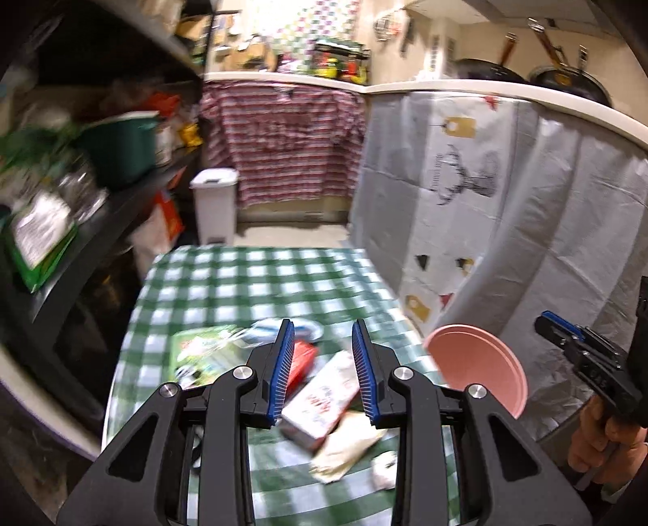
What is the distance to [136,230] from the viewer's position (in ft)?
1.62

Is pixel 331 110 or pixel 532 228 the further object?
pixel 331 110

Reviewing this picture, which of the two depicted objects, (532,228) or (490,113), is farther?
(490,113)

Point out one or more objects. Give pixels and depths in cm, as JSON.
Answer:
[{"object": "green checked table", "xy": [250, 284], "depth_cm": 44.5}, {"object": "pink bin", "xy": [477, 367], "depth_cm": 46.1}, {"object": "green packet", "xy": [203, 347], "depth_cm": 30.2}]

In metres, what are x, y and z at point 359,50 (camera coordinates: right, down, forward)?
(0.242, -1.497, 1.263)

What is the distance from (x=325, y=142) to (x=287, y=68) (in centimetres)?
77.8

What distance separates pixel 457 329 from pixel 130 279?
0.81 meters

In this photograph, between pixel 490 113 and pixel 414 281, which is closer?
pixel 490 113

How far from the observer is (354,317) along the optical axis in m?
0.41

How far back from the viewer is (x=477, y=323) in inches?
20.82

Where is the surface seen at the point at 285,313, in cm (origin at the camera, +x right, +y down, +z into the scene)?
(-6.3, 8.2, 39.8)

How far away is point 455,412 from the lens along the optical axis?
2.44 inches

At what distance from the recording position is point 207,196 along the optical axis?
3.052 feet

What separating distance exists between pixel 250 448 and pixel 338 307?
27.6 cm

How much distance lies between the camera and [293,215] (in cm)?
140.5

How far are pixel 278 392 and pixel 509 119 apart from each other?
678 millimetres

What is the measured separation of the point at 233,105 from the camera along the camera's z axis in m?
0.94

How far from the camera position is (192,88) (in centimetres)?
81.9
